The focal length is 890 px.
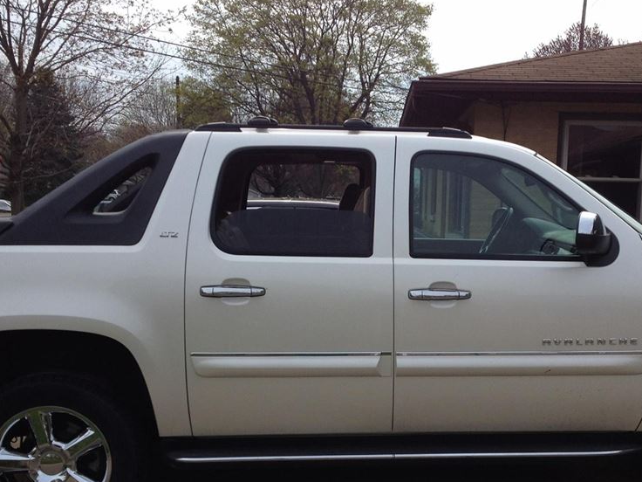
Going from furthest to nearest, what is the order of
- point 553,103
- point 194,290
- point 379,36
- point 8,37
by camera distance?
1. point 379,36
2. point 8,37
3. point 553,103
4. point 194,290

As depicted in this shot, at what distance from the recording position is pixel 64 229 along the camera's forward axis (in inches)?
166

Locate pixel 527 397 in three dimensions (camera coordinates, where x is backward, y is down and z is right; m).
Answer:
(-4.15, 0.75, 0.98)

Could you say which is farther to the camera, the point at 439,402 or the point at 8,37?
the point at 8,37

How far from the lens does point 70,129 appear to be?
25.5 metres

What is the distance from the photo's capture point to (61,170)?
28336 mm

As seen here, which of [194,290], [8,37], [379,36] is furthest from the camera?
[379,36]

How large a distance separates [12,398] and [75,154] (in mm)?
24216

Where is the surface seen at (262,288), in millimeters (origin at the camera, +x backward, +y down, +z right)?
(-4093, 218, -267)

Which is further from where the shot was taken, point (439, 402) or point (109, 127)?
point (109, 127)

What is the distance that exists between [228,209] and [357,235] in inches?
25.9

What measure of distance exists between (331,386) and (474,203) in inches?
44.7

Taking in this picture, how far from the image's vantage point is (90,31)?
23525mm

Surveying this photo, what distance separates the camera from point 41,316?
13.3ft

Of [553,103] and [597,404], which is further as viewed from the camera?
[553,103]

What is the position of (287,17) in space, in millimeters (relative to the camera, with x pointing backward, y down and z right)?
(-42088, -10333, -1521)

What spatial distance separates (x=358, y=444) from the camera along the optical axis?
4223 mm

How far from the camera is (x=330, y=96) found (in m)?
41.9

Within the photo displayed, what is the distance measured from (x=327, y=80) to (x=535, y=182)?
125ft

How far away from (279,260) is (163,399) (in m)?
0.84

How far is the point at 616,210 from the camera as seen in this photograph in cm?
431

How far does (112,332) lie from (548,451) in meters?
2.13

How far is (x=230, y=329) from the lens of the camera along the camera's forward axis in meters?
4.10
